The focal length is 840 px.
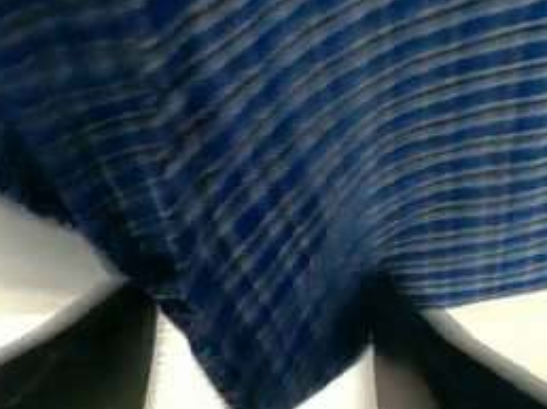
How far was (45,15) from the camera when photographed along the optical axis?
0.10 m

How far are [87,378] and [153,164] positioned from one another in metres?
0.03

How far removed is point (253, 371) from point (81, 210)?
1.60 inches

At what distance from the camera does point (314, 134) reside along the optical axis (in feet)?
0.36

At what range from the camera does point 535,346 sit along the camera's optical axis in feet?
0.65

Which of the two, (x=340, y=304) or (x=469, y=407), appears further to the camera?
(x=340, y=304)

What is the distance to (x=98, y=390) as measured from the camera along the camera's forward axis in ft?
0.37

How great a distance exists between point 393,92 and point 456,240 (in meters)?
0.04

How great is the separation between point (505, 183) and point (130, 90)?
0.198 feet

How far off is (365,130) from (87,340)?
0.05 metres

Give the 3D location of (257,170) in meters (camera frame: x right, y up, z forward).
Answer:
(-0.002, 0.004, 0.110)

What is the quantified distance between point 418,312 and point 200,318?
3.4 cm

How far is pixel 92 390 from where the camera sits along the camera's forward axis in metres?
0.11

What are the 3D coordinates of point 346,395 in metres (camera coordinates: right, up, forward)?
(0.019, -0.048, 0.210)

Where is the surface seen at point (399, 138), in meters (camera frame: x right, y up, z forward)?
(0.018, 0.009, 0.118)

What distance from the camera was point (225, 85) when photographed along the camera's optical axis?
9.8cm

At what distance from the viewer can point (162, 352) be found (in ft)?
0.58

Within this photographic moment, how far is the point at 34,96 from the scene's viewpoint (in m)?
0.11

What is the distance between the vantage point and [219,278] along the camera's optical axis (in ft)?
0.40

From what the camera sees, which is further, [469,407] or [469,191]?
[469,191]
